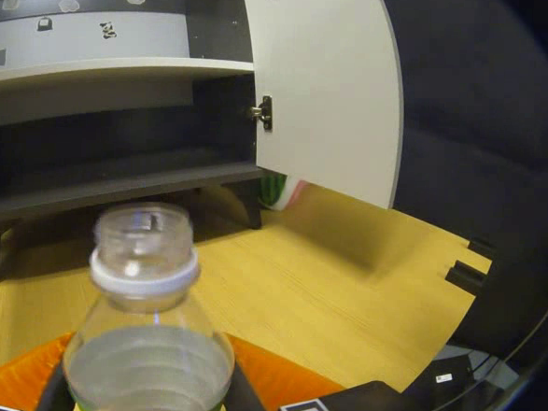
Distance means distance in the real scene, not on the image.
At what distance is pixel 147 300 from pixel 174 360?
28 mm

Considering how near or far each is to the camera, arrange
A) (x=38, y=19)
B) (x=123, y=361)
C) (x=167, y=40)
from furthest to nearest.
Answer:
(x=167, y=40) → (x=38, y=19) → (x=123, y=361)

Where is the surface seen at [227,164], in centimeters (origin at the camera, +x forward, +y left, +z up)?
(50.4, 7.8, 7.8)

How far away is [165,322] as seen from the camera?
0.09 meters

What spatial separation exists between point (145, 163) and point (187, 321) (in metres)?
0.47

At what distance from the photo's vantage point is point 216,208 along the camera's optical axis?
0.61 meters

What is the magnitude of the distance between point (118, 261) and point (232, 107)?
0.50 m

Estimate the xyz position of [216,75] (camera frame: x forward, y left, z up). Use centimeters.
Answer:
(50.0, 8.5, 27.1)

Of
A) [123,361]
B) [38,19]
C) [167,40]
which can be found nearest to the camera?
[123,361]

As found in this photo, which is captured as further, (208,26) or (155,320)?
(208,26)

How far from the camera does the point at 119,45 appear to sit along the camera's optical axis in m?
0.51

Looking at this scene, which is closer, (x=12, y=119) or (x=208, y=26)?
(x=12, y=119)

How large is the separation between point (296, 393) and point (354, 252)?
442 mm

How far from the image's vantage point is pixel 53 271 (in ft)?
1.11

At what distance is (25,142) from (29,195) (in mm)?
200

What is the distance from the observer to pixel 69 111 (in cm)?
45.9

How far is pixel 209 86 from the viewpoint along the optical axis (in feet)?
1.86

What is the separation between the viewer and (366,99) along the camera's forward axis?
33.2 cm

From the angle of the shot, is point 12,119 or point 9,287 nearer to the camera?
point 9,287

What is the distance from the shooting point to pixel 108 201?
14.08 inches

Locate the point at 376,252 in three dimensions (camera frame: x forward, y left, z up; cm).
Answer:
(52.4, -19.6, -9.0)

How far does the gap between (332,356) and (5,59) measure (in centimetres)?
77.8

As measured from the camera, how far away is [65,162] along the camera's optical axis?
48.2 cm
